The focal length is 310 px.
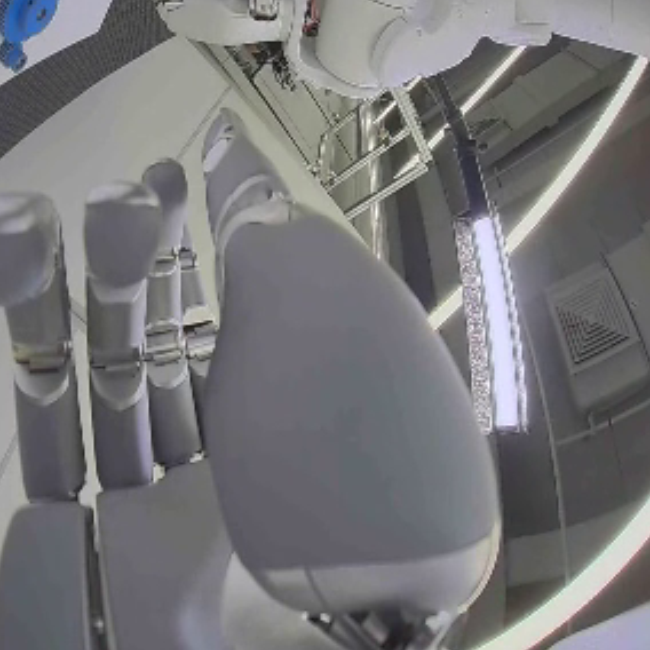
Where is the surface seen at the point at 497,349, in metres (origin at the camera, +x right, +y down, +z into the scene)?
(0.356, 0.047, 0.603)

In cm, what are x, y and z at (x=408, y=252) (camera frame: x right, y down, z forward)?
(84.8, -55.5, 306.3)

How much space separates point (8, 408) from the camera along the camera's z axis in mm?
724

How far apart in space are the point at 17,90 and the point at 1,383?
1016 millimetres

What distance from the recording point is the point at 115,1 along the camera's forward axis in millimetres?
229

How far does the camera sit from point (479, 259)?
0.641 meters

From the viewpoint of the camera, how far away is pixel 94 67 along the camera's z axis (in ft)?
1.041

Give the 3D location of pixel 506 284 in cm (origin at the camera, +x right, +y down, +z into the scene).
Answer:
(38.4, -5.5, 60.6)

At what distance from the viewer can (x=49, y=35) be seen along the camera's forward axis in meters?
0.163

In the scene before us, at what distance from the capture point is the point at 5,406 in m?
0.714

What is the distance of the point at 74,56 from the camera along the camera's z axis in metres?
0.240

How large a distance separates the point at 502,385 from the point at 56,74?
2.777 ft

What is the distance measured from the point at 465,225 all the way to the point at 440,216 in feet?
8.121

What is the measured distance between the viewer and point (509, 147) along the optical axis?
9.687ft

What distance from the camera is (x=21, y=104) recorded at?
0.201 meters
